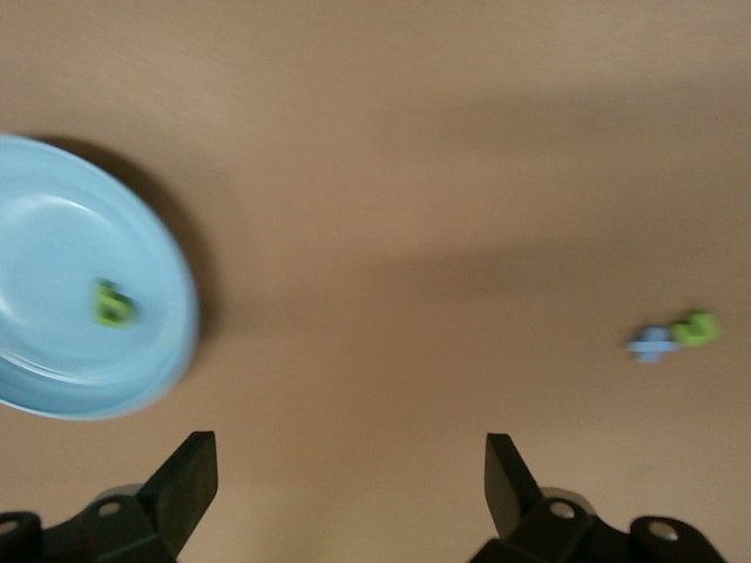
Give me the depth of the blue plate at (70, 224). (in inches) 11.8 inches from the camera.
Does the end effector need a leftward or rightward shift to align with the blue plate at (70, 224)? Left, that's it.
In the wrist cam view, is the blue plate at (70, 224) up or down from where the gripper points, and by how much (inches)? Shift 3.6 inches up to line up.
